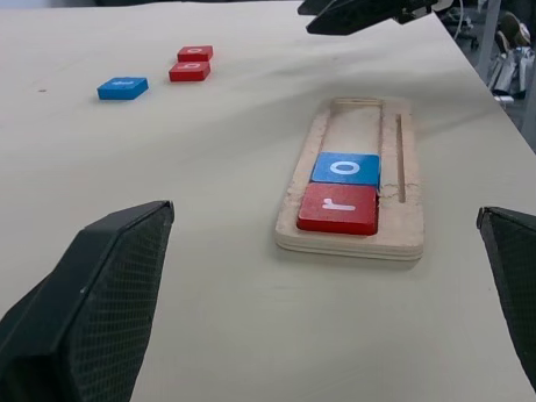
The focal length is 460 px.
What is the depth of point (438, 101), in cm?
30.7
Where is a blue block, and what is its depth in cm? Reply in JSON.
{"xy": [335, 167], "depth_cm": 21.4}
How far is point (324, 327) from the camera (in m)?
0.15
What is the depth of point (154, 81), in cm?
39.7
